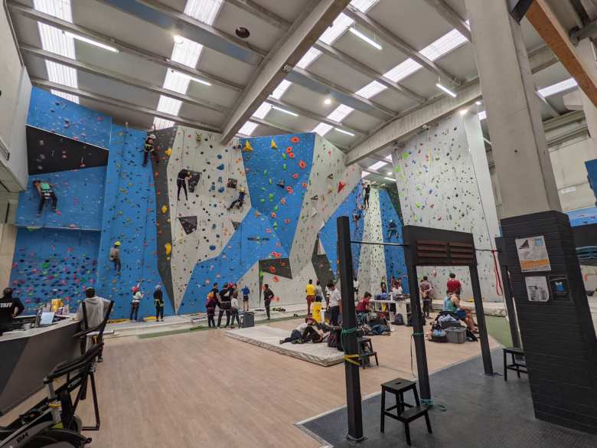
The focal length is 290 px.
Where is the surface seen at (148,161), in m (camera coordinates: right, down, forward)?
(-5.58, -2.34, 10.73)

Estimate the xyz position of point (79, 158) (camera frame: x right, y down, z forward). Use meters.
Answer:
(-7.37, -2.21, 9.66)

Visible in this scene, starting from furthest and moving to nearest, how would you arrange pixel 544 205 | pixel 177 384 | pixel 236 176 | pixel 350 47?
pixel 236 176 → pixel 350 47 → pixel 177 384 → pixel 544 205

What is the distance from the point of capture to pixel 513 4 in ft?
11.1

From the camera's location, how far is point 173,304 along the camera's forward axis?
10.3 meters

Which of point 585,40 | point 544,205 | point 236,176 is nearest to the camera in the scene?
point 544,205

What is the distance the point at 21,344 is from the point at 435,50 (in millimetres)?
12125

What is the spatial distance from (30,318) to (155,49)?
767cm

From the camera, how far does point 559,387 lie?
2748mm

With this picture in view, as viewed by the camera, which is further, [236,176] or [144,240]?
[236,176]

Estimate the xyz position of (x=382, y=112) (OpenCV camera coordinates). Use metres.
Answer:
(3.68, -4.90, 12.61)

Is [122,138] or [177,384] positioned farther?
[122,138]

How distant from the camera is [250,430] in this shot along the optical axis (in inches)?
114

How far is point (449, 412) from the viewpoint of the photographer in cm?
307

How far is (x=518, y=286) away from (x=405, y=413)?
1.84 meters

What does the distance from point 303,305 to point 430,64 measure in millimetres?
10454

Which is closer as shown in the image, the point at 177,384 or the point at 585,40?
the point at 177,384

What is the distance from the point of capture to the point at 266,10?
7457 mm

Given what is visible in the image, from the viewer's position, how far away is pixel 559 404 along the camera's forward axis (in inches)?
108

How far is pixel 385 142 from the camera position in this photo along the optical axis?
13.6 m

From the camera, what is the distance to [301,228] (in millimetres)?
13609

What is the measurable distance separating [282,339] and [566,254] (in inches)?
209

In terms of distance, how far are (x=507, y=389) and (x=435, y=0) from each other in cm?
872
